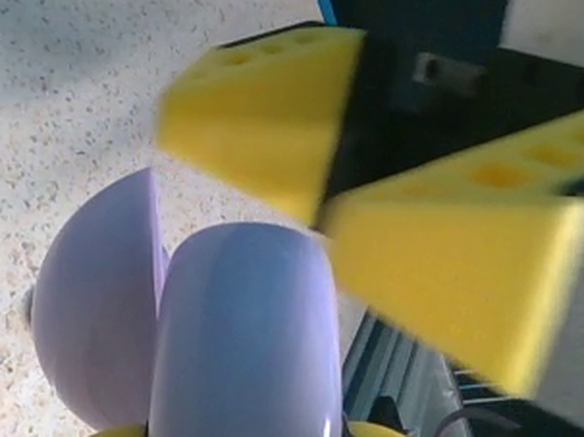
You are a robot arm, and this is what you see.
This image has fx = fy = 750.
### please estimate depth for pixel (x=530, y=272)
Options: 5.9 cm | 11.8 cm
11.8 cm

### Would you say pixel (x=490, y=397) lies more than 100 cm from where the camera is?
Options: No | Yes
No

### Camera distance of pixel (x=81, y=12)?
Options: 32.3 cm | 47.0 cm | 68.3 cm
32.3 cm

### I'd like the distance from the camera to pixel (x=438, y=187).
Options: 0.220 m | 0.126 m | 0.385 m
0.126 m

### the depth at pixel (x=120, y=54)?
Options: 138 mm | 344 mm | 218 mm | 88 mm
344 mm

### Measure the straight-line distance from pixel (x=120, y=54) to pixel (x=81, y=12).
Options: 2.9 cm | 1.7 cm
2.9 cm

